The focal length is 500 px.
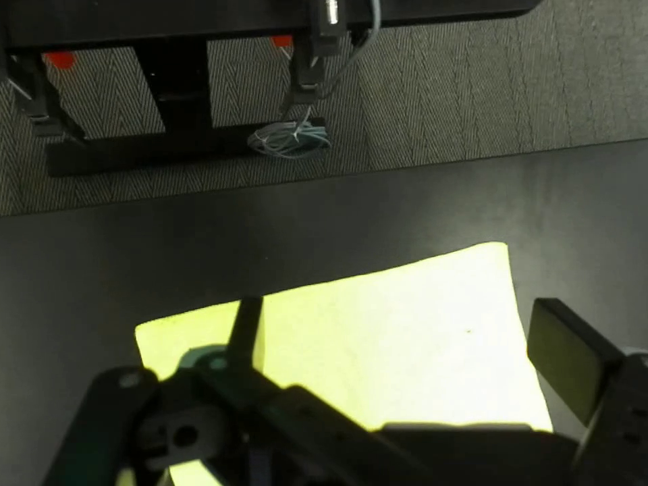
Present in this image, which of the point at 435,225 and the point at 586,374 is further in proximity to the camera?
the point at 435,225

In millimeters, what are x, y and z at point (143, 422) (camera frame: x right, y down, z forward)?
(-35, 35, 95)

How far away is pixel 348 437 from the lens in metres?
0.08

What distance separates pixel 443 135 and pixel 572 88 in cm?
39.1

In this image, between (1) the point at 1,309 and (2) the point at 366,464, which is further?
(1) the point at 1,309

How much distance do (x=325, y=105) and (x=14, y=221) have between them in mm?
874

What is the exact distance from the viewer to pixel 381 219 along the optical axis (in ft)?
1.54

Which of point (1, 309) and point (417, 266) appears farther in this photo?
point (417, 266)

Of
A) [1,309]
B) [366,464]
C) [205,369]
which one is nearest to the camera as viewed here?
[366,464]

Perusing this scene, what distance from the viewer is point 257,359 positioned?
138 millimetres

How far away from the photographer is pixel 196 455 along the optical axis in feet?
0.37

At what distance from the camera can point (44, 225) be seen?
392mm

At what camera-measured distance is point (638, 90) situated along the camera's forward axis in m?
1.37

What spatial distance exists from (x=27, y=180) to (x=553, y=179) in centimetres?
99.2

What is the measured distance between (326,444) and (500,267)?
44.3cm

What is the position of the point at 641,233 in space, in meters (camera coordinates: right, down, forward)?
(0.330, -0.009, 0.530)

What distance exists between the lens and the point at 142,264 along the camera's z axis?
41.5 centimetres

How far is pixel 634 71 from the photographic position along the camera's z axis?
1368 mm

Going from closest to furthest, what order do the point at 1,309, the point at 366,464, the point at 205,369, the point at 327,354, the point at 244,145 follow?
1. the point at 366,464
2. the point at 205,369
3. the point at 1,309
4. the point at 327,354
5. the point at 244,145

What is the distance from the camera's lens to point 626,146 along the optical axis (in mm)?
525

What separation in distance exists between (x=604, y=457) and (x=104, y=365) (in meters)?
0.41

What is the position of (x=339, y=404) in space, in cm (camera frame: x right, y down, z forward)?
(1.4, 15.1, 46.2)

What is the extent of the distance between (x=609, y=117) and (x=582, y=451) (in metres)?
1.50
